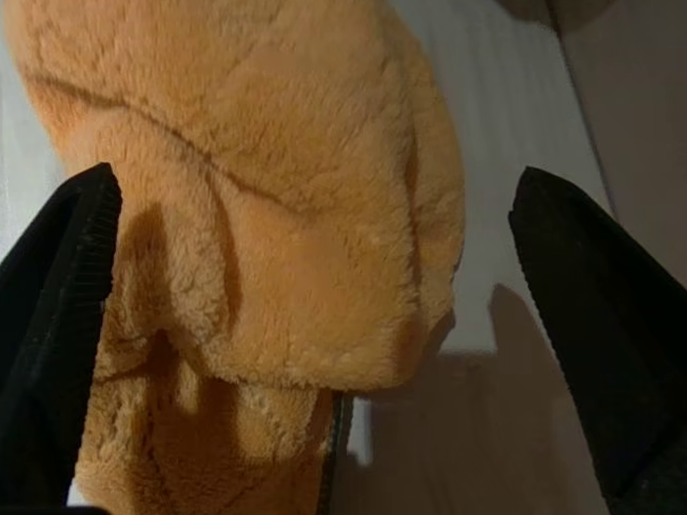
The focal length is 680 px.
How far off is the cloth located at (241,172) from whoever took this picture?
[a] 50 millimeters
[b] 140 millimeters
[c] 83 millimeters
[b]
Depth to pixel (409,256), please.
[a] 151 millimeters
[b] 268 millimeters
[c] 475 millimeters
[a]
Find the distance between pixel (288,480) and the camera.
[a] 167 millimeters
[b] 290 millimeters
[a]
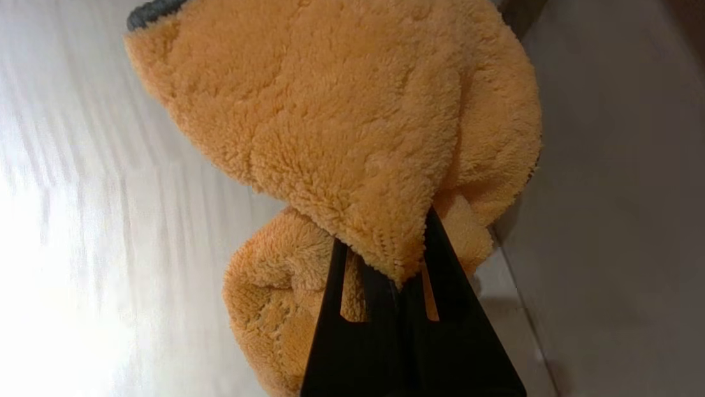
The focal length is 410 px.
How far off is pixel (8,185) from whoever took this picture?
[a] 235 millimeters
[b] 429 millimeters
[a]
Depth to pixel (666,334), please.
[a] 158 millimeters
[b] 77 millimeters
[a]
Find the distance between pixel (146,117) and the camera.
[a] 158 millimeters
[b] 97 millimeters
[c] 259 millimeters
[d] 59 millimeters
[c]
